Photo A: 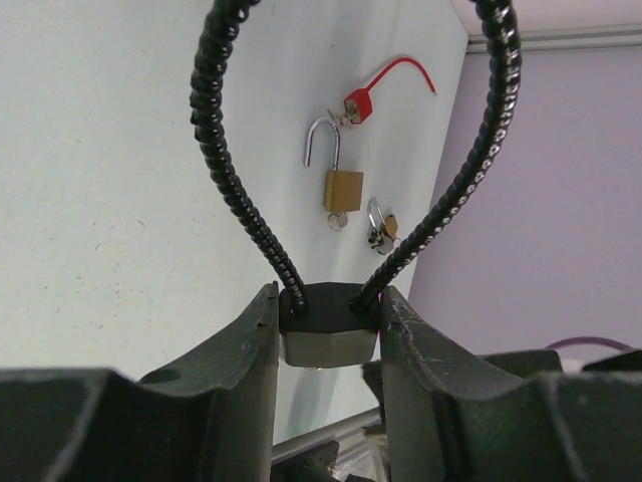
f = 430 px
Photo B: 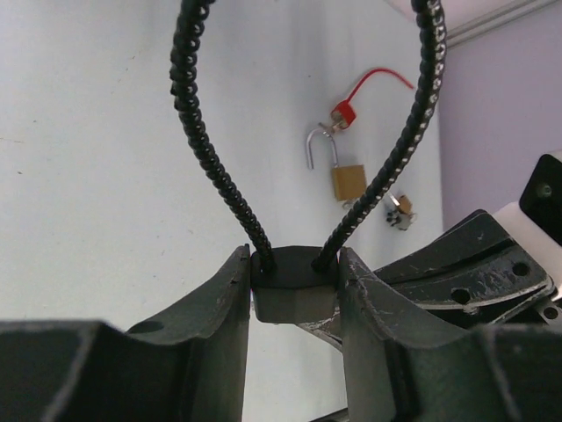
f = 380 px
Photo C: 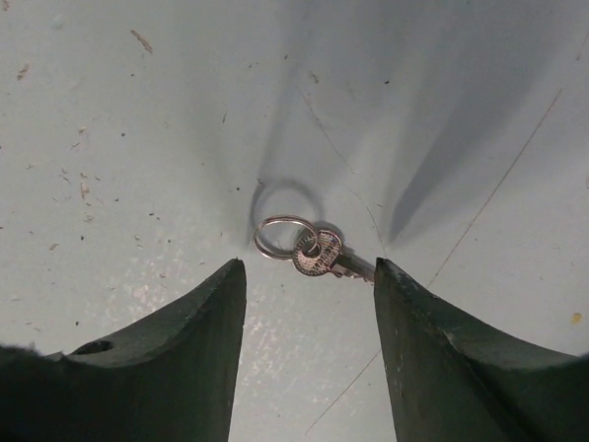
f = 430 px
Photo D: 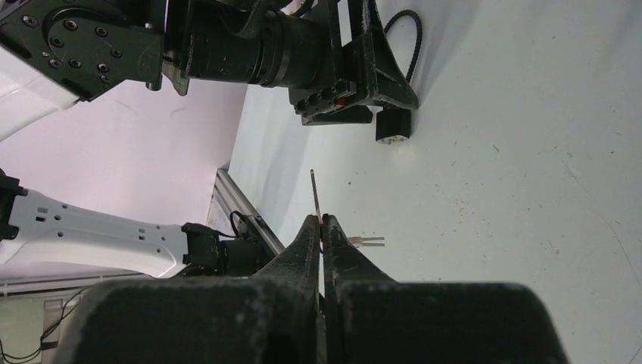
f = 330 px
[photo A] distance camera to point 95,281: 32.3 cm.
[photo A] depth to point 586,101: 71.2 cm.
